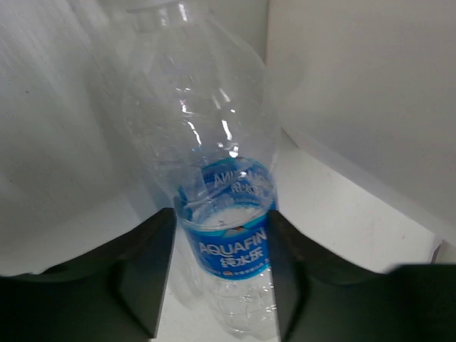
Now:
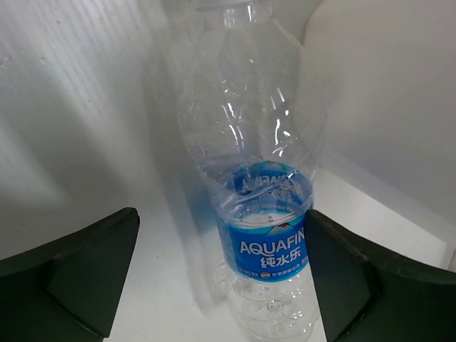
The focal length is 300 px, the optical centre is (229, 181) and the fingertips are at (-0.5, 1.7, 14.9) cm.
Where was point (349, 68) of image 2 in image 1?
[311, 42]
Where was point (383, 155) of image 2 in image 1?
[351, 134]
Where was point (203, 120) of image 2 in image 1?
[150, 124]
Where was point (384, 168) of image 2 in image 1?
[354, 148]
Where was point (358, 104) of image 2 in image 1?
[321, 82]
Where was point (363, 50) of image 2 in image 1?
[325, 22]
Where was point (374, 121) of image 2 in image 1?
[339, 99]
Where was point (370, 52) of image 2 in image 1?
[331, 24]
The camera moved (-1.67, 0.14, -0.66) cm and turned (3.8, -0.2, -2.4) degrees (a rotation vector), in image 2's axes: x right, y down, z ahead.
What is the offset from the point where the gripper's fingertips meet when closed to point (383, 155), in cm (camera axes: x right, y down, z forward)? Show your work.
Same point in image 1: (351, 134)
Lens distortion: small
Without the rotation = (351, 134) rotated by (-3.8, 0.2, 2.4) degrees = (353, 159)
Disparity in x = 353 - 383 = -30 px
Pixels from centre = 353 - 229 = 124 px
Depth = (focal length * move right - pixels from centre * move ahead) / disparity = (300 * (-1.67) - 124 * (-0.66)) / (-30) = (-501 - (-81.84)) / (-30) = -419.16 / (-30) = 14.0 cm
Right of the camera = (x - centre x) * depth / focal length = (383 - 229) * 14.0 / 300 = 7.2 cm
Down from the camera = (y - centre y) * depth / focal length = (155 - 181) * 14.0 / 300 = -1.2 cm
Offset = (right, down, depth) - fingertips = (7.2, -1.2, 14.0) - (-0.5, 1.7, 14.9) = (7.7, -2.9, -0.9) cm
If I closed now, would that point be between the fingertips? no
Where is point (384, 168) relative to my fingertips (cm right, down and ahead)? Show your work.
Same point in image 1: (354, 148)
Lens distortion: small
Without the rotation = (354, 148) rotated by (-3.8, 0.2, 2.4) degrees = (356, 173)
Disparity in x = 356 - 384 = -28 px
Pixels from centre = 356 - 229 = 127 px
Depth = (focal length * move right - pixels from centre * move ahead) / disparity = (300 * (-1.67) - 127 * (-0.66)) / (-28) = (-501 - (-83.82)) / (-28) = -417.18 / (-28) = 14.9 cm
Right of the camera = (x - centre x) * depth / focal length = (384 - 229) * 14.9 / 300 = 7.7 cm
Down from the camera = (y - centre y) * depth / focal length = (168 - 181) * 14.9 / 300 = -0.6 cm
Offset = (right, down, depth) - fingertips = (7.7, -0.6, 14.9) - (-0.5, 1.7, 14.9) = (8.2, -2.3, 0.0) cm
If I closed now, would that point be between the fingertips? no
